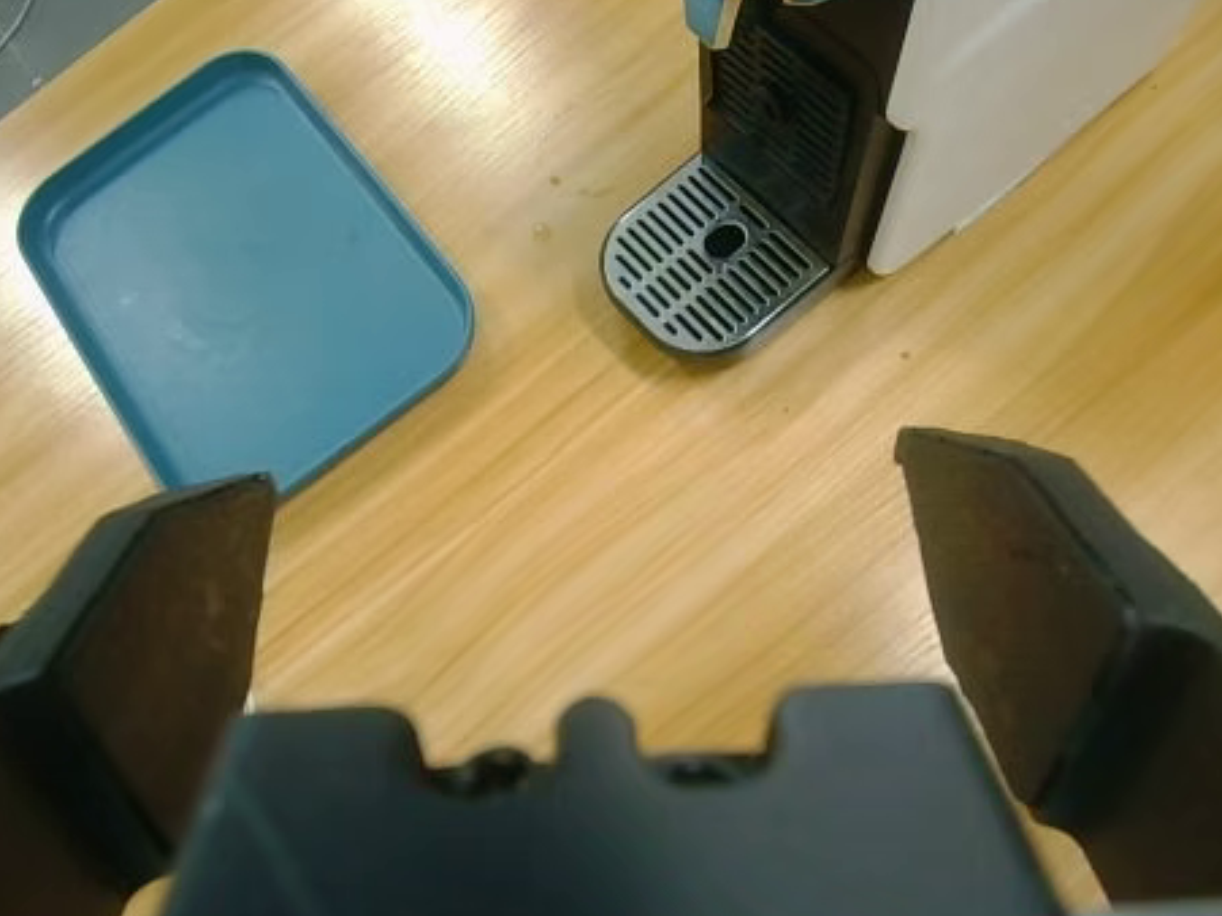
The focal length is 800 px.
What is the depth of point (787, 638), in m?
0.327
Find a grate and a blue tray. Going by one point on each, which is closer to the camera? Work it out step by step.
Grate: pixel (700, 264), depth ~ 34.8 cm
Blue tray: pixel (256, 304), depth ~ 40.1 cm
Compare the depths: 34.8 < 40.1
Closer to the camera: grate
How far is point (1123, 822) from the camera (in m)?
0.082
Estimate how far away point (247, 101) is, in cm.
43.4
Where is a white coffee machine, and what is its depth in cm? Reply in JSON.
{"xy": [917, 4], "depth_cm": 21.2}
